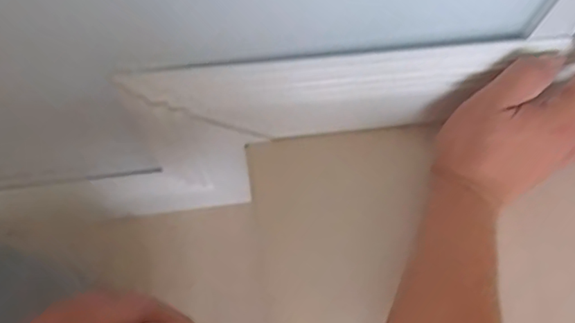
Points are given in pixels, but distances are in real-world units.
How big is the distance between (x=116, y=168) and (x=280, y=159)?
0.512 feet

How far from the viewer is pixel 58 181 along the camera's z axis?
0.51 m

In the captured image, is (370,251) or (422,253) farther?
(370,251)

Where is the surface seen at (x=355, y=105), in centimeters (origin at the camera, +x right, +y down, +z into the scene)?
(4.9, -4.1, 40.3)

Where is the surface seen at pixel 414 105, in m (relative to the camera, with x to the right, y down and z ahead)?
(0.094, -0.042, 0.409)

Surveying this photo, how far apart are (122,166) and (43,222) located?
0.14 metres

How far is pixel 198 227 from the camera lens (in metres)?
0.59

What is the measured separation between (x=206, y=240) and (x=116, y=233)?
9.5 cm

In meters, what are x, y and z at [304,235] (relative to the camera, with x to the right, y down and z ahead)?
(0.013, 0.057, 0.427)

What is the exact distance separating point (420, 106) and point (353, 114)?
5.0cm

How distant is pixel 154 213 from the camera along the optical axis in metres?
0.59

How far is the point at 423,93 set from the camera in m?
0.40

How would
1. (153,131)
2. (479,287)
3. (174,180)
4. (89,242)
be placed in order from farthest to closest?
(89,242) > (174,180) > (153,131) > (479,287)

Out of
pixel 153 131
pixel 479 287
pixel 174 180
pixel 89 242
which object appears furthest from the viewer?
pixel 89 242

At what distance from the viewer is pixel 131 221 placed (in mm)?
588

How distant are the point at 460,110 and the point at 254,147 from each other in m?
0.16

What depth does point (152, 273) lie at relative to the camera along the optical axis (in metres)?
0.59

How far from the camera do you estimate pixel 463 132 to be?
37.4cm

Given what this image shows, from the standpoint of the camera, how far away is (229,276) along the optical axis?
57.3cm

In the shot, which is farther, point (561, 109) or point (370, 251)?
point (370, 251)

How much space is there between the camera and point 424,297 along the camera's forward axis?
32.7 cm

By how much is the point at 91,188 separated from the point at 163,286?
5.27 inches
